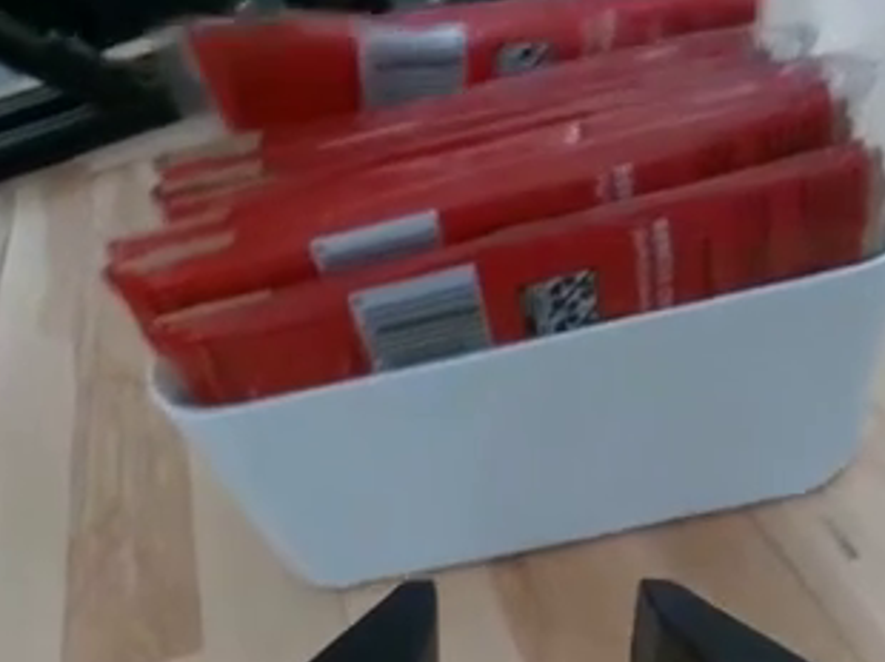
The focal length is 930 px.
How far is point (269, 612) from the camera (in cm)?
28.0
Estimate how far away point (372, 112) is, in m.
0.24
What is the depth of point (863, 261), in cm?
22.1
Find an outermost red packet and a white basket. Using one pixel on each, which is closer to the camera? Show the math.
Outermost red packet: at (760, 226), depth ≈ 21.1 cm
White basket: at (672, 415), depth ≈ 24.3 cm
Depths: 21.1 < 24.3
Closer to the camera: outermost red packet
